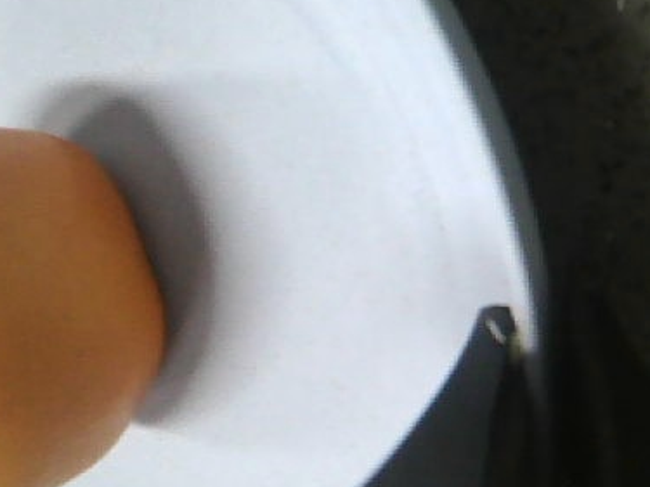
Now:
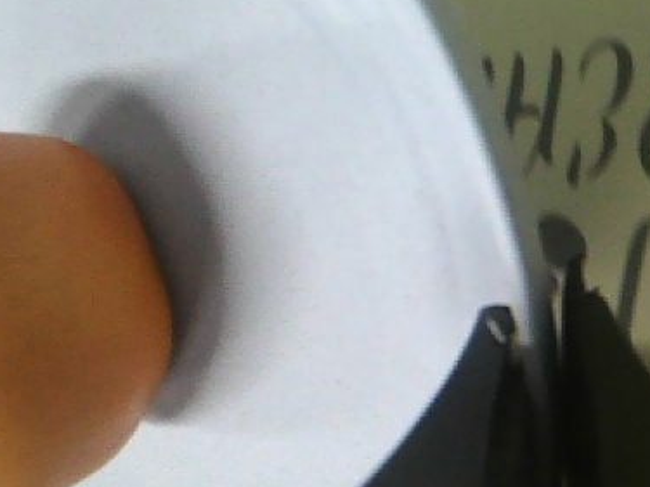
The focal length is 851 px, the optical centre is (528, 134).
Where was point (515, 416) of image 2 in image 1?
on the gripper
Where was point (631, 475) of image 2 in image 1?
on the gripper
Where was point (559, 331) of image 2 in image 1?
on the gripper
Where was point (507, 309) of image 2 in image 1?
on the gripper
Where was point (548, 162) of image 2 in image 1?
out of view
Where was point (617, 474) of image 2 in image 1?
on the gripper
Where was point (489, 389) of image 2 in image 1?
on the gripper
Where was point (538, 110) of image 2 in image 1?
out of view
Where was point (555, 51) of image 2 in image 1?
out of view
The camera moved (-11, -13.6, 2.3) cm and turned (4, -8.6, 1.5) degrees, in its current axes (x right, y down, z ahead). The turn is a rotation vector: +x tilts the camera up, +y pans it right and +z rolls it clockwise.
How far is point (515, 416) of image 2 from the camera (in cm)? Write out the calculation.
Match in image 1: it moves with the camera, so can't triangulate
Estimated depth ~ 8.5 cm
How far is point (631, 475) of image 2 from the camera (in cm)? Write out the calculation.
Match in image 1: it moves with the camera, so can't triangulate
Estimated depth ~ 7.4 cm
